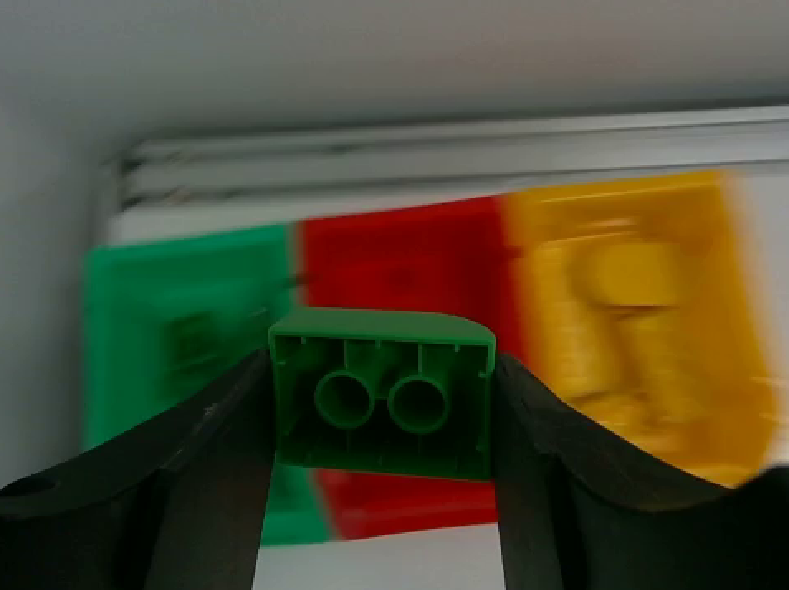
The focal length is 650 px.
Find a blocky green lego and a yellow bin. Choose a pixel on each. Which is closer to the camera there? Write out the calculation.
Blocky green lego: pixel (381, 390), depth ≈ 13.4 cm
Yellow bin: pixel (635, 309), depth ≈ 38.6 cm
Depths: 13.4 < 38.6
Closer to the camera: blocky green lego
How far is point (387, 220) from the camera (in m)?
0.35
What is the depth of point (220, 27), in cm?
37.6
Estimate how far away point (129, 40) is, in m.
0.39
